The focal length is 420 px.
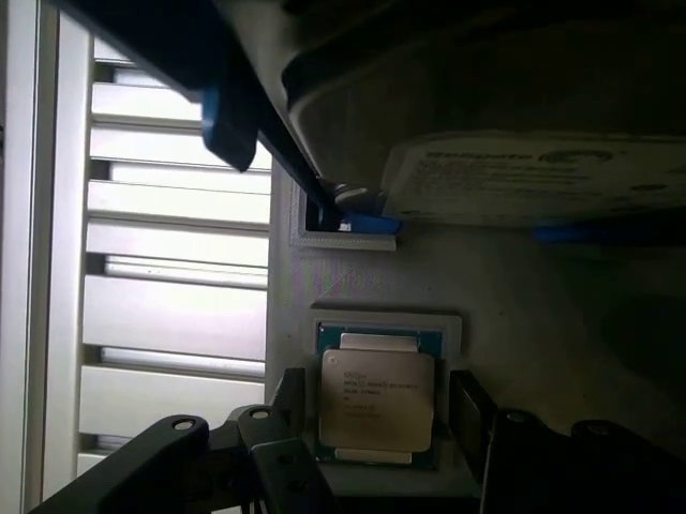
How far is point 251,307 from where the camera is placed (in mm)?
175

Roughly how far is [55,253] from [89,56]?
84 millimetres

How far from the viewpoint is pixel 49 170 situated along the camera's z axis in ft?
0.593

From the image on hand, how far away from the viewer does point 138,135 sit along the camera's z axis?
174mm

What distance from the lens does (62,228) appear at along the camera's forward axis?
178 mm

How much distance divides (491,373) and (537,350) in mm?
20

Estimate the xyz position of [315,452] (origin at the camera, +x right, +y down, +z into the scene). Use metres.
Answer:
(-0.010, 0.072, 0.159)

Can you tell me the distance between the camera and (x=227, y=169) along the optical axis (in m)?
0.173

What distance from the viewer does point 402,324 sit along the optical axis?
0.155 meters

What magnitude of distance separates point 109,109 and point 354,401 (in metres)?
0.154

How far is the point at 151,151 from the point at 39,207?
0.182 ft

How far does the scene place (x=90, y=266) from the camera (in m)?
0.180

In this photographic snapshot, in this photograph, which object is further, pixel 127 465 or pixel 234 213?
pixel 234 213

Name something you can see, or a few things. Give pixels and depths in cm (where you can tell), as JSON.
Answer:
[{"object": "silver hard drive", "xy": [536, 177]}, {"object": "cpu", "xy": [377, 398], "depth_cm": 15.3}]

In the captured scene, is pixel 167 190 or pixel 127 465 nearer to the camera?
pixel 127 465

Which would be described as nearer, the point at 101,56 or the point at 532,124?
the point at 532,124

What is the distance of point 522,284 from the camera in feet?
0.532

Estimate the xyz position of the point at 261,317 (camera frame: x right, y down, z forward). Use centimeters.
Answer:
(-3.3, 2.3, 17.4)
